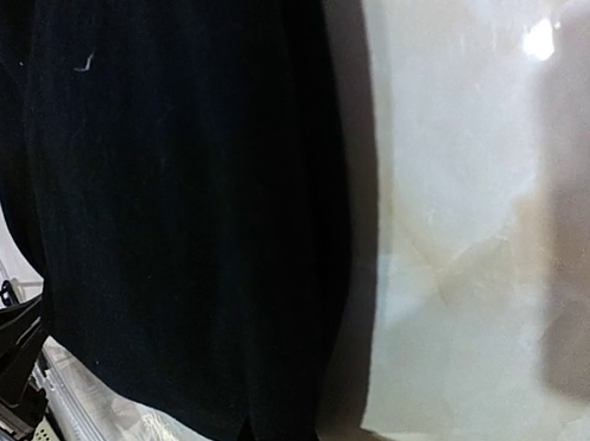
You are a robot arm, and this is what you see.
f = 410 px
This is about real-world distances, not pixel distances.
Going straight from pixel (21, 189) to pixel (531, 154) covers 23 cm.
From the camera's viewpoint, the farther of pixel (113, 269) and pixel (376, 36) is pixel (113, 269).
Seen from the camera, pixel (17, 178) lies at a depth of 19 cm.
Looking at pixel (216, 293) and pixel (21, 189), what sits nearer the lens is pixel (216, 293).
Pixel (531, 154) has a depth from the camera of 5 cm.
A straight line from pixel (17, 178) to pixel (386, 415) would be 22 cm long.
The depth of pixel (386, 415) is 8 cm.
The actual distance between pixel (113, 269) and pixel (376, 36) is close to 10 cm.
